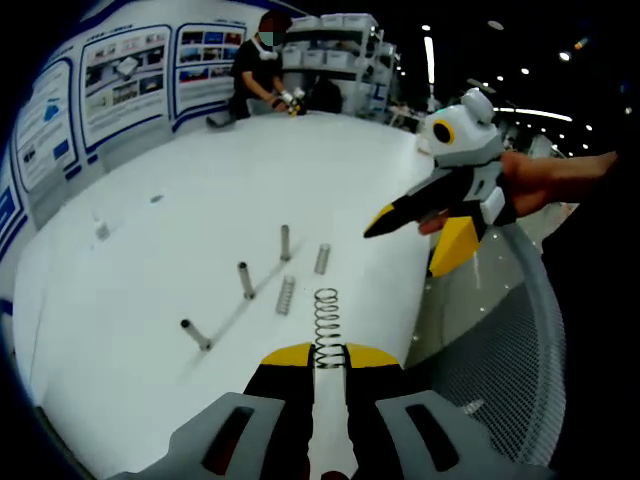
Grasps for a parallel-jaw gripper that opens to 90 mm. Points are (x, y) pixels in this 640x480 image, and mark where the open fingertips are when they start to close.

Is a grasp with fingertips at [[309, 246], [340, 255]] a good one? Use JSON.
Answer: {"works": true}

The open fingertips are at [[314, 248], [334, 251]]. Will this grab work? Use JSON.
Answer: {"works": true}

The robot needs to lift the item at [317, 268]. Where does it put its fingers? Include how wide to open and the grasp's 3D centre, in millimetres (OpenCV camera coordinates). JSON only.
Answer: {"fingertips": [[309, 252], [338, 258]], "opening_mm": 45, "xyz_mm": [0, 15, 321]}

